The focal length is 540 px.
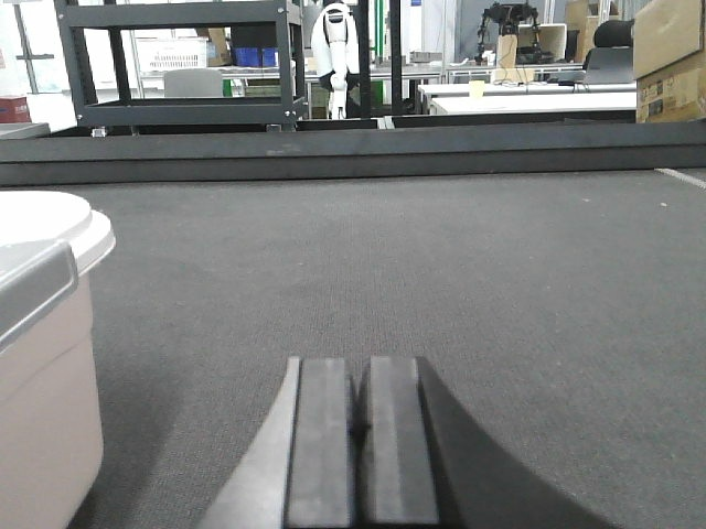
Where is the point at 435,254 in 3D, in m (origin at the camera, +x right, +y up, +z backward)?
(0.092, -0.009, -0.605)

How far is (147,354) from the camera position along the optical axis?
1.411ft

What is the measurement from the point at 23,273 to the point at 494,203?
667mm

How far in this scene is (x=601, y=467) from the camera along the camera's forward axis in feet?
1.000

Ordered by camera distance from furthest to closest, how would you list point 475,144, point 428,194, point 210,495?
point 475,144 > point 428,194 > point 210,495

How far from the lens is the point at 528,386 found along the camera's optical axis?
37.6 cm

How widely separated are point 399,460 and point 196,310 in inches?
17.32

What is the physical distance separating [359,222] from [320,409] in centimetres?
62.8

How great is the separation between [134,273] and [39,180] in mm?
479

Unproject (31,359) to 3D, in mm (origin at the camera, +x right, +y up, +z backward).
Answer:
(-126, -45, -218)

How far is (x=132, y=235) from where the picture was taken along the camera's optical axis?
690 mm

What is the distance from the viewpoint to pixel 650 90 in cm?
106.0

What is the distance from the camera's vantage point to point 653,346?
16.52 inches

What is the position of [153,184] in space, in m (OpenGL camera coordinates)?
(-0.332, 0.104, -0.921)

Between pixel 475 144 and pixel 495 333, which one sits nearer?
pixel 495 333

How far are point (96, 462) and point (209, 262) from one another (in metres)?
0.332

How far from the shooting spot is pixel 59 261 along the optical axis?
0.214 m

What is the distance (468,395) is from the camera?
370 mm

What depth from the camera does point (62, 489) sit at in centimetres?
25.0

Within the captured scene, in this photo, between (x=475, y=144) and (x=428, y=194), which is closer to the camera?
(x=428, y=194)

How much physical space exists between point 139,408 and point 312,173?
0.618 meters

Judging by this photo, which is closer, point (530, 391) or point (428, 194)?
point (530, 391)

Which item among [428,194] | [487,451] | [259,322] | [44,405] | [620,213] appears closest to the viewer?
[487,451]
